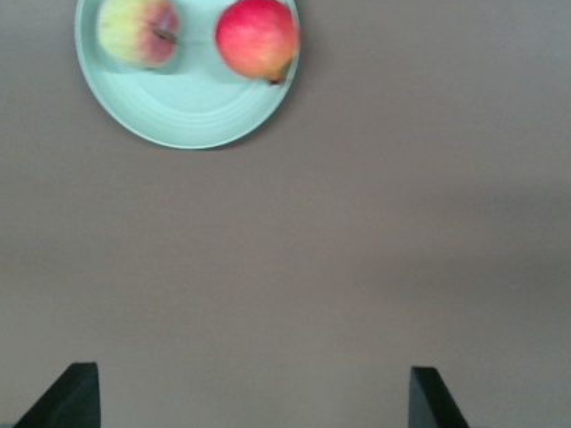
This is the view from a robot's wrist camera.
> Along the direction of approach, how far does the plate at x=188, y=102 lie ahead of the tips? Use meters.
approx. 0.426 meters
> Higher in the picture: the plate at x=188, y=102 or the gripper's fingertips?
the plate at x=188, y=102
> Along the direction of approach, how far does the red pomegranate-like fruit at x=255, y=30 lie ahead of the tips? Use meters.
approx. 0.344 meters
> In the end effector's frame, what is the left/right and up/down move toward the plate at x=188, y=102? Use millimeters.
left by 99 millimeters, up by 102 millimeters
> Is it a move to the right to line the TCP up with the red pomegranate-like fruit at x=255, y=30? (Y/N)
N
